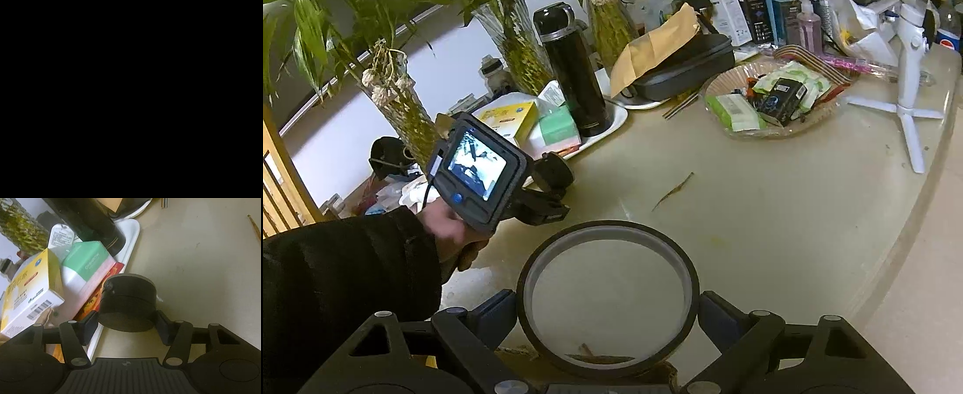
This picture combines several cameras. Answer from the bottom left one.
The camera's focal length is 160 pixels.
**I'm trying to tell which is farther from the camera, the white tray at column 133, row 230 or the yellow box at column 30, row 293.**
the white tray

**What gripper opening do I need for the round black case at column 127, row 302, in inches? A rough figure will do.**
2 in

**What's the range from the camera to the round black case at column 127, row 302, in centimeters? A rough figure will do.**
13 cm

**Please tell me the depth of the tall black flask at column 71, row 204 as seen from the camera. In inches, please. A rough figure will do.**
9 in

